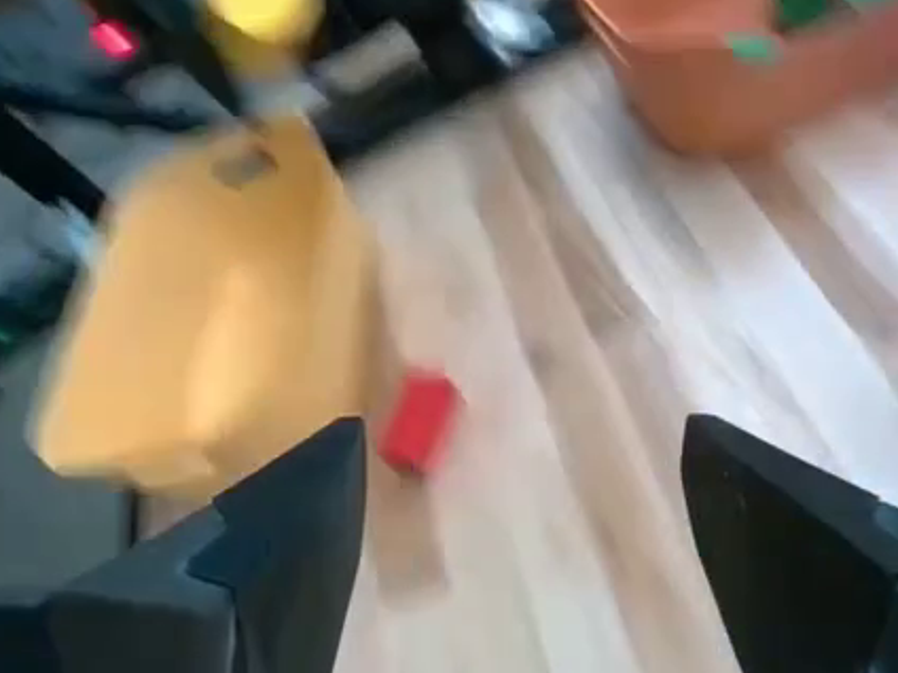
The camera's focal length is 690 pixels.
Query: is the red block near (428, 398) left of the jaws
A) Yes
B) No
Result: A) Yes
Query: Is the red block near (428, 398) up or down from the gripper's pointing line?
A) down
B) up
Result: A) down
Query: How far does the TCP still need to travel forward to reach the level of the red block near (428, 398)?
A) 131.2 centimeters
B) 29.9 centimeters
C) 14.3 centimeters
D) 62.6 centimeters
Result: B) 29.9 centimeters
